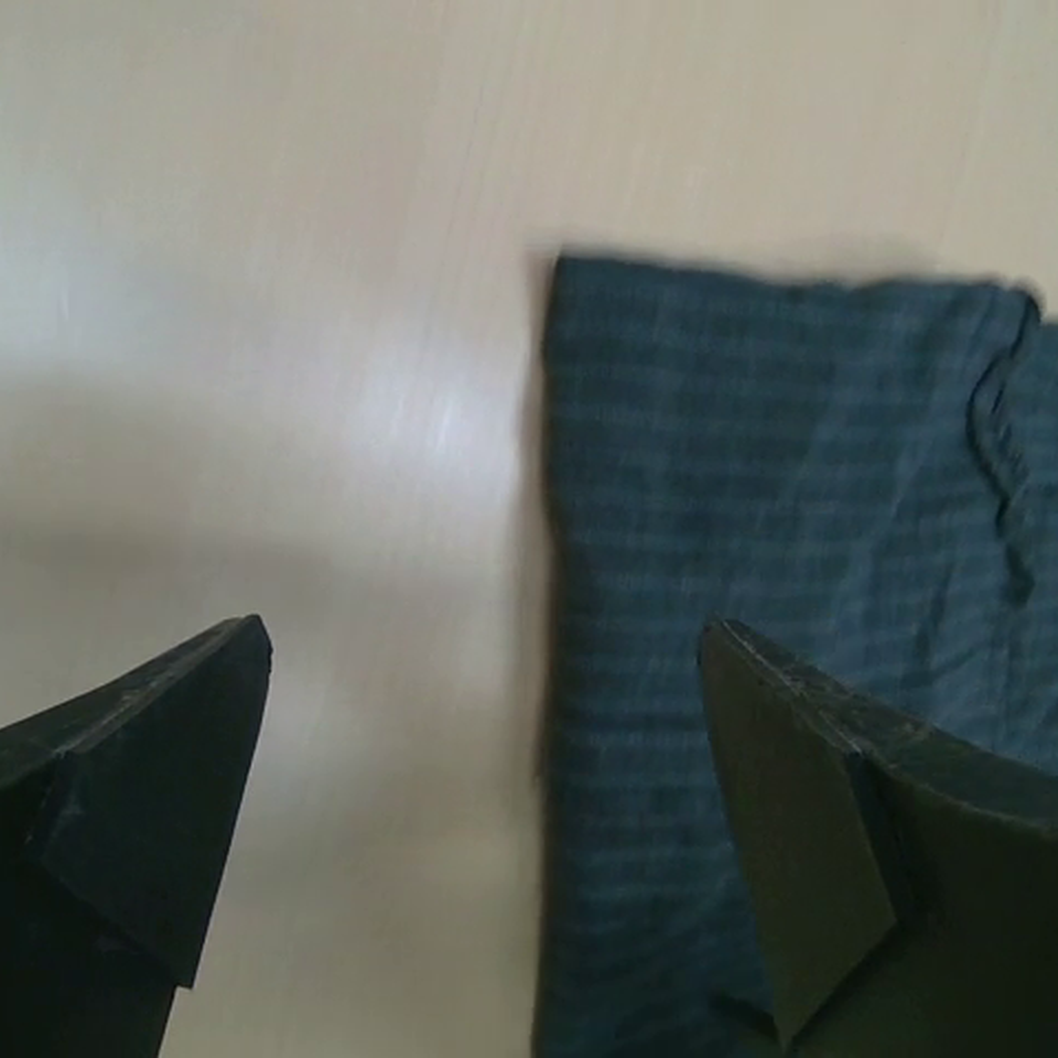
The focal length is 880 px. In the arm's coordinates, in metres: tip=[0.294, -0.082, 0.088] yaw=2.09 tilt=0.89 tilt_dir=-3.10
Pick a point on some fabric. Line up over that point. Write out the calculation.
Fabric: pixel (946, 490)
Going straight down, the gripper lands at: (324, 569)
Offset right in the image ≈ 0.199 m
Offset up in the image ≈ 0.012 m
Image right, in the arm's axes = (cos(yaw), sin(yaw)) = (cos(2.09), sin(2.09)) = (-0.496, 0.868)
Image up, in the arm's axes = (-sin(yaw), cos(yaw)) = (-0.868, -0.496)
Move = offset right × image right + offset up × image up = 0.199 × (-0.496, 0.868) + 0.012 × (-0.868, -0.496) = (-0.109, 0.167) m
Target = tip + move = (0.294, -0.082) + (-0.109, 0.167) = (0.185, 0.085) m
Length of the move = √((-0.109)² + 0.167²) = 0.199 m
Already lined up (within 0.02 m)? 0.199 ≥ 0.02, so no
